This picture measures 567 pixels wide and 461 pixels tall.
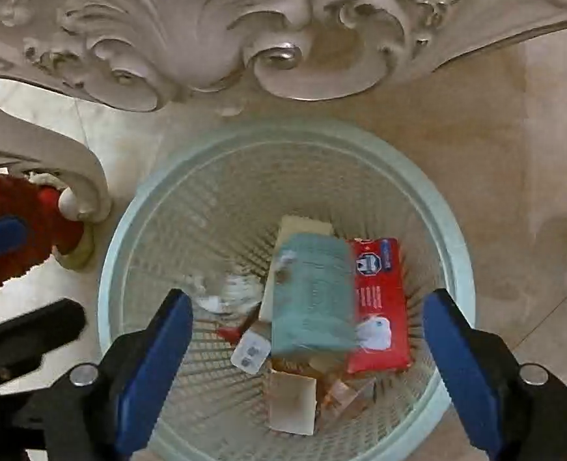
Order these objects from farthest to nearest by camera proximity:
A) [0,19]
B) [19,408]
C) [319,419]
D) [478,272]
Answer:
[478,272] → [319,419] → [0,19] → [19,408]

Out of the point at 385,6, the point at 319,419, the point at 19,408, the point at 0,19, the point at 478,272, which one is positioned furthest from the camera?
the point at 478,272

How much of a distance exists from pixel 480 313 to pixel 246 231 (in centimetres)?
26.4

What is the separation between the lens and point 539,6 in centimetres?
12.5

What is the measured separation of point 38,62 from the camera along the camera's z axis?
0.21 meters

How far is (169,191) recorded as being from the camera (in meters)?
0.29

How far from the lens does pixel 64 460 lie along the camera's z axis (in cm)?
5.2

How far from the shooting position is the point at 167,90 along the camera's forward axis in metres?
0.21

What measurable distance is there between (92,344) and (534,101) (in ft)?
2.32

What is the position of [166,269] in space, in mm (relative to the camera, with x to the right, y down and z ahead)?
(-97, 34, 320)

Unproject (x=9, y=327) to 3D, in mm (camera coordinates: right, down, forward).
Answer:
(-89, 34, 105)

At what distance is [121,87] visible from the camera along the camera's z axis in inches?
8.66

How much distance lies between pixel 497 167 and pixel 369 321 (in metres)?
0.28

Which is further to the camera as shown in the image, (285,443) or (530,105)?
(530,105)

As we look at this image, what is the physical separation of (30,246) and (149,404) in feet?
1.60

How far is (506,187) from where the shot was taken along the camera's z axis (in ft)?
1.36

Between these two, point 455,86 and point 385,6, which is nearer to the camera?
point 385,6

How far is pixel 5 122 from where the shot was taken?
36.2cm

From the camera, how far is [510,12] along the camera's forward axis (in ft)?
0.43

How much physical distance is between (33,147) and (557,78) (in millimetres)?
689

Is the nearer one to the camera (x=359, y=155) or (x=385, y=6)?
(x=385, y=6)

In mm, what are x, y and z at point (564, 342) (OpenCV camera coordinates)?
(310, 135, 354)

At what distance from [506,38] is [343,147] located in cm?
13.1
